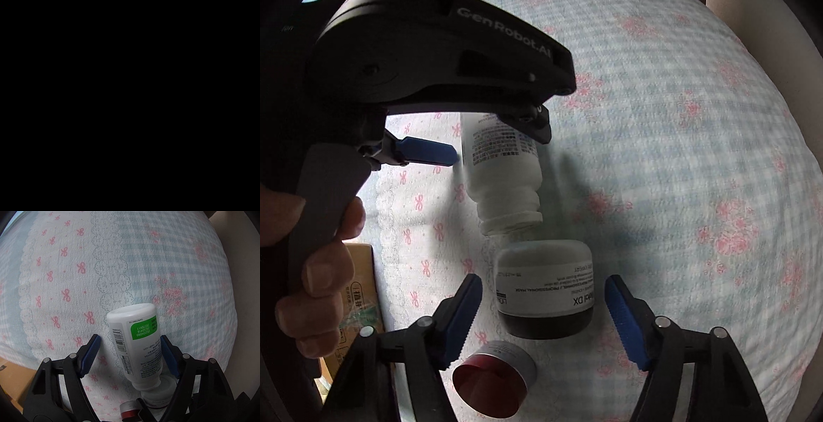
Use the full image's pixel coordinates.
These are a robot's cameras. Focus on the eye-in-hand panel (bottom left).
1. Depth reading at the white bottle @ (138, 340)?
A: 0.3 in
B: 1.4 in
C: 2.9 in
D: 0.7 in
C
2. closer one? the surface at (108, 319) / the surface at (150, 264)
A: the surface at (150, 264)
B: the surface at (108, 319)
B
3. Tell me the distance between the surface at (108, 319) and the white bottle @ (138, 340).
1.1 in
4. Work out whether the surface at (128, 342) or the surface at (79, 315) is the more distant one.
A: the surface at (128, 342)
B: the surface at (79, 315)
B
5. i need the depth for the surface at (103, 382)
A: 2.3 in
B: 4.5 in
B
